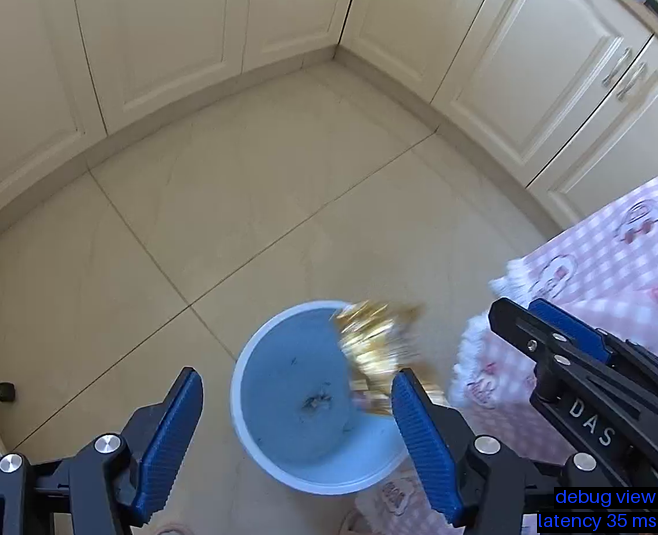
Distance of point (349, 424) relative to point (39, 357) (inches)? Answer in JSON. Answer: {"value_in": 25.6}
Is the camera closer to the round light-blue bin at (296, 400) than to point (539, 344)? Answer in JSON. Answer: {"value": false}
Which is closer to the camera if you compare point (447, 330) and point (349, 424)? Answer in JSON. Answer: {"value": "point (349, 424)"}
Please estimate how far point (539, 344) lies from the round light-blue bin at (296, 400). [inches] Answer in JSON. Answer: {"value_in": 21.9}
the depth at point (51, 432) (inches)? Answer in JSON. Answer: {"value_in": 19.4}
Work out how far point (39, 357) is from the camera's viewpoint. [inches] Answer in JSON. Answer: {"value_in": 21.5}
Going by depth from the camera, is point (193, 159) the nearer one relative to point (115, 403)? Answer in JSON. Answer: {"value": false}
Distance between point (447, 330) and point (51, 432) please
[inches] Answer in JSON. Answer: {"value_in": 35.2}
